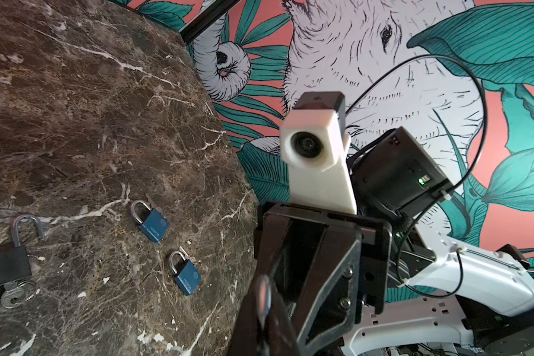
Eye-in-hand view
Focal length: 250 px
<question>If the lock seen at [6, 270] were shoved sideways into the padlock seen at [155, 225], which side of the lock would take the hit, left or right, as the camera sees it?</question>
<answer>right</answer>
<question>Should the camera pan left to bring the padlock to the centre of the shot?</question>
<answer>yes</answer>
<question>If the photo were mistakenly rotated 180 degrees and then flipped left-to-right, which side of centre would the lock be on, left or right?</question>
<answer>left</answer>
